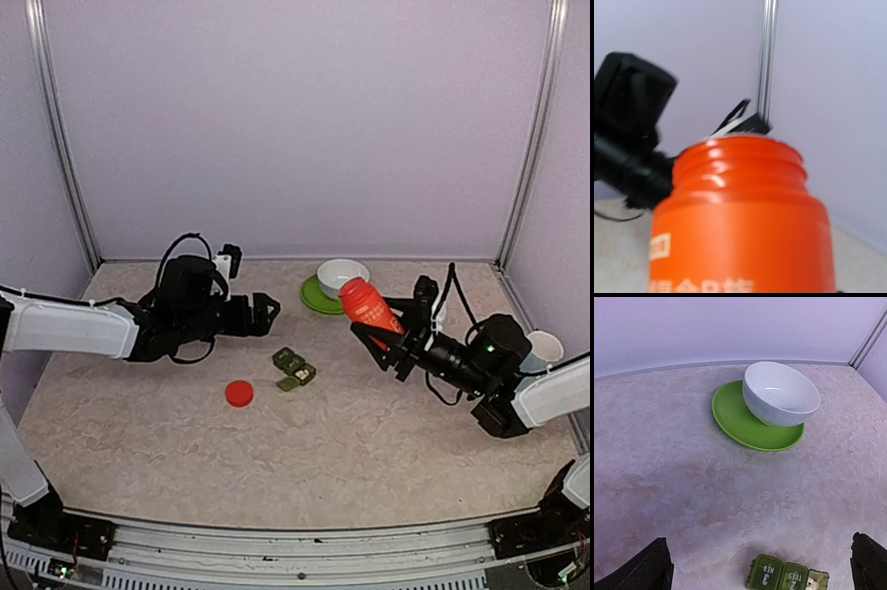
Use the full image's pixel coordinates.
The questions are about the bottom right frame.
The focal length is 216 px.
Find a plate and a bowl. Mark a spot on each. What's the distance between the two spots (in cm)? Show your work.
Plate: pixel (740, 422), depth ≈ 32.2 cm
Bowl: pixel (781, 394), depth ≈ 35.0 cm
Gap across the image ≈ 8.3 cm
Depth gap = 35.0 - 32.2 = 2.8 cm
Straight-line distance = sqrt(gap across the image^2 + depth gap^2) = sqrt(8.3^2 + 2.8^2) = 8.8 cm
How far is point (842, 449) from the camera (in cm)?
36.8
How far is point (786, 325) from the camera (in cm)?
44.3
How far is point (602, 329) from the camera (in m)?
0.252
